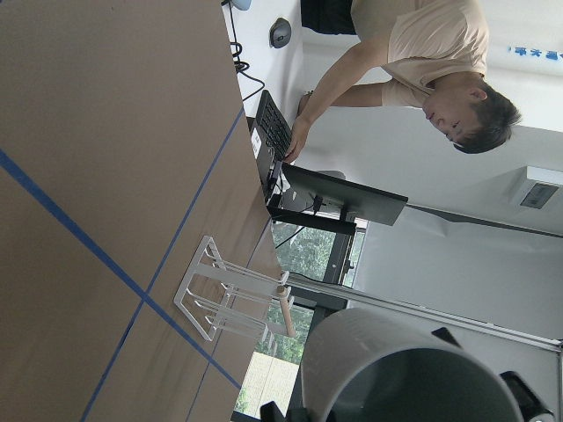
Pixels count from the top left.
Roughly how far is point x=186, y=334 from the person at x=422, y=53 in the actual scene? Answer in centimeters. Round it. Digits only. 105
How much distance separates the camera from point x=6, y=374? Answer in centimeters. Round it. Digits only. 37
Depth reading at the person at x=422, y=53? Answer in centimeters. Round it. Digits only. 124
